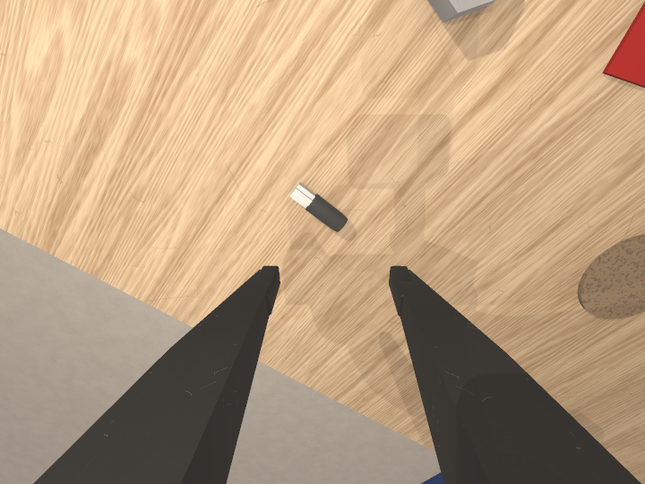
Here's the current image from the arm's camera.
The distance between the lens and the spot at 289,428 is 151 centimeters.
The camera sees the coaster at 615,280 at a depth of 25 centimeters.
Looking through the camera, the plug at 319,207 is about 21 centimeters away.
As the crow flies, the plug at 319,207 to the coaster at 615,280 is 27 centimeters.
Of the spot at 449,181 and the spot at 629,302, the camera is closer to the spot at 449,181.
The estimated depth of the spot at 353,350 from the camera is 29 centimeters.
